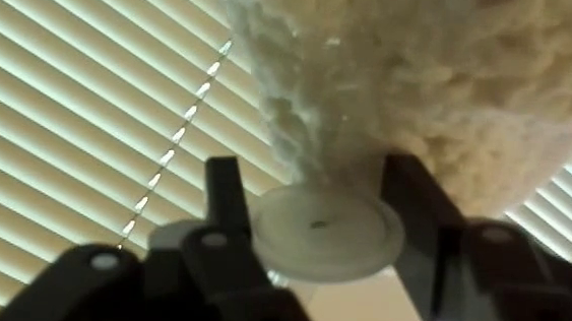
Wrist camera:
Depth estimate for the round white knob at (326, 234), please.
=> 6.1 in
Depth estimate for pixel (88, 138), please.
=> 20.2 in
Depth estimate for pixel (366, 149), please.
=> 6.7 in
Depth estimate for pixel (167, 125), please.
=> 21.5 in
